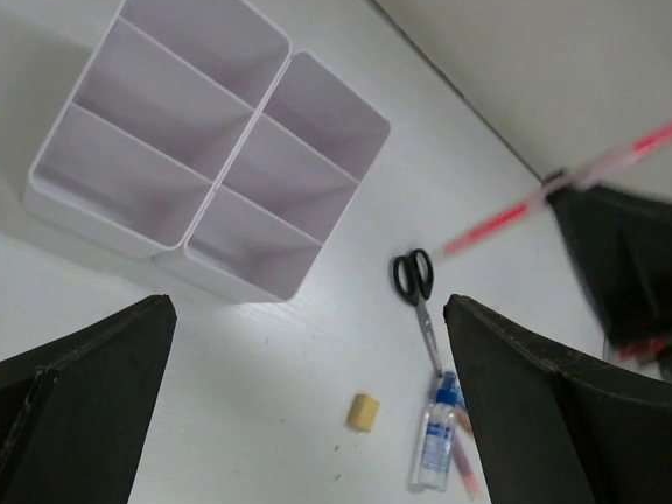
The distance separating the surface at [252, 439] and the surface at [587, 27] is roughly 23 inches.
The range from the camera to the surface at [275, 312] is 16 inches.
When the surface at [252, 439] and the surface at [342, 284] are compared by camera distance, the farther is the surface at [342, 284].
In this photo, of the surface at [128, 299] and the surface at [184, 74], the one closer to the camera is the surface at [184, 74].
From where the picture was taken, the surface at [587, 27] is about 21 inches away.
